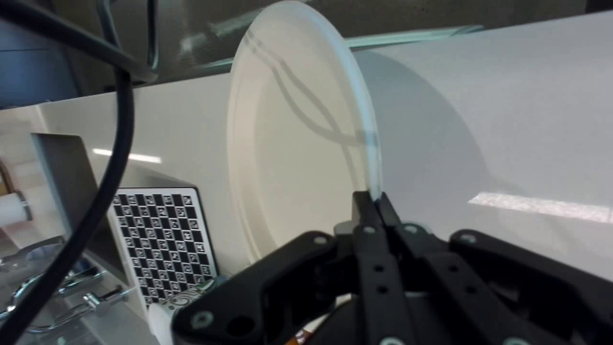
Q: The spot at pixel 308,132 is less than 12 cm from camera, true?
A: No.
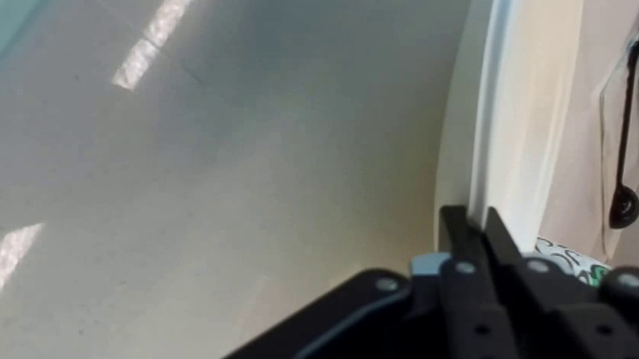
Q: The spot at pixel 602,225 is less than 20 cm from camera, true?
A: No.
